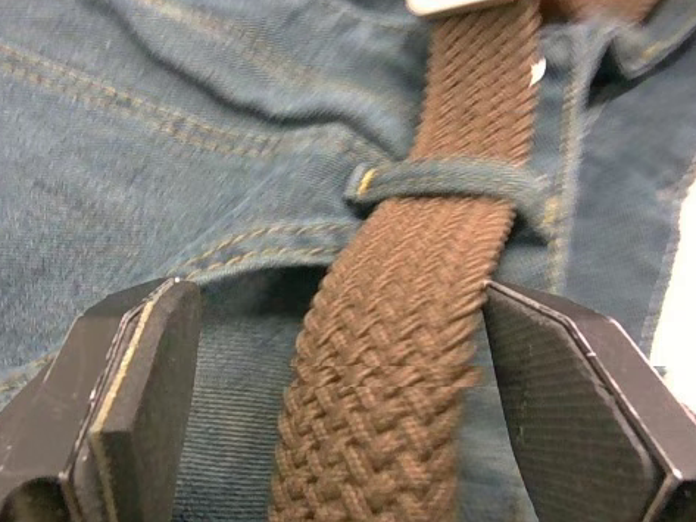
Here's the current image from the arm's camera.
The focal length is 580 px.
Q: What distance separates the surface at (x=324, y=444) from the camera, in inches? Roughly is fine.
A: roughly 3 inches
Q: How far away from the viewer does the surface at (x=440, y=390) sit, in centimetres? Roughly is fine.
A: roughly 8 centimetres
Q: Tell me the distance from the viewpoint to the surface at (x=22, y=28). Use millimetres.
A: roughly 175 millimetres
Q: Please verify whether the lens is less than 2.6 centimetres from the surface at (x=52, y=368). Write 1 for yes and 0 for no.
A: 0
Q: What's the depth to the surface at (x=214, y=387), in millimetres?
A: roughly 109 millimetres
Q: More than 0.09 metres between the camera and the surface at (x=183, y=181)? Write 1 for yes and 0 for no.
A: 1
